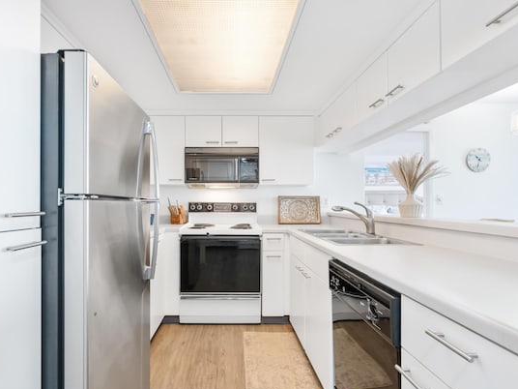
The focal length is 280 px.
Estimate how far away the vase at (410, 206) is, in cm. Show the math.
Endpoints: (398, 206), (423, 206)
True size ≈ 16.4 cm
Size in the image = 423 - 398 = 25 px
Depth = focal length * true size / size in the image = 280 * 16.4 / 25 = 183.7 cm
